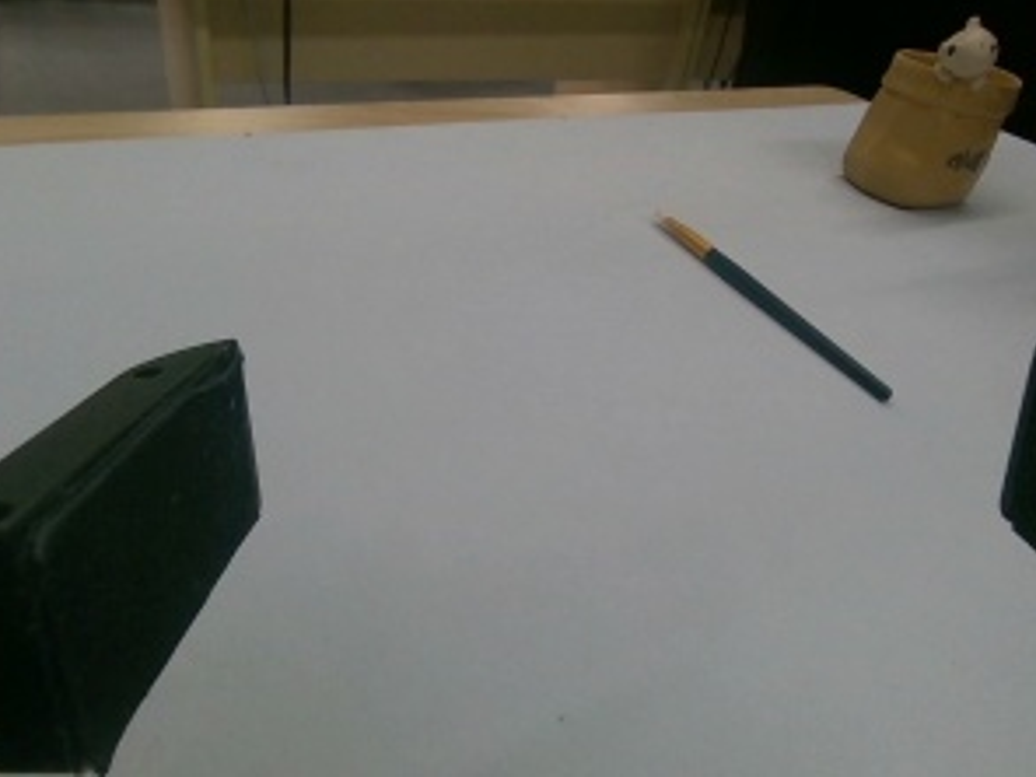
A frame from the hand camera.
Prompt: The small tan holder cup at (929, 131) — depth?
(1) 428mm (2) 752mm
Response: (1)

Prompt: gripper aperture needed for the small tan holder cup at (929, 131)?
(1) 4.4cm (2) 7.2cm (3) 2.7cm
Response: (2)

